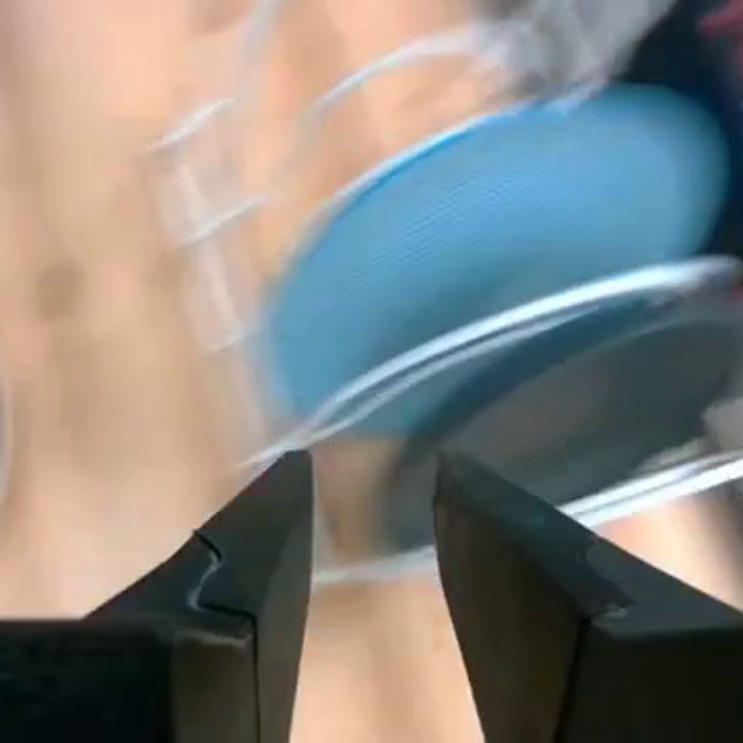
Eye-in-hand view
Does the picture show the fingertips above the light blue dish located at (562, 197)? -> No.
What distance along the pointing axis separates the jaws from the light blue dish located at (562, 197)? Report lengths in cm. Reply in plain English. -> In the pointing direction, the distance still to close between the jaws and the light blue dish located at (562, 197) is 16.4 cm.
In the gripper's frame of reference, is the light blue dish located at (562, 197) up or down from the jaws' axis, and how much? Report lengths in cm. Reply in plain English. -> In gripper coordinates, the vertical correction needed to align with the light blue dish located at (562, 197) is 2.6 cm up.
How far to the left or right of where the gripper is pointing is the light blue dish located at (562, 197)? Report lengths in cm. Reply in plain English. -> In the left-right direction, the light blue dish located at (562, 197) is displaced from the claw by 7.6 cm to the right.
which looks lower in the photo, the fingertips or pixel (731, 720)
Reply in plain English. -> Pixel (731, 720) is lower in the photo.
